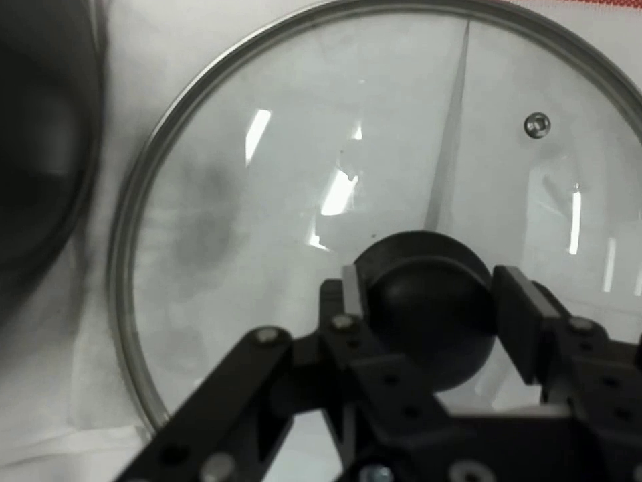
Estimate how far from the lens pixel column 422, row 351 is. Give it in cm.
16.1
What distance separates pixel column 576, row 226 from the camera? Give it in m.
0.206
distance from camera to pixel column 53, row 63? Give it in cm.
16.6
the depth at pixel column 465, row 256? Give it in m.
0.171
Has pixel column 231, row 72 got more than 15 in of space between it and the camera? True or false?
false
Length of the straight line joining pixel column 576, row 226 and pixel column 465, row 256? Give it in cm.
6.9
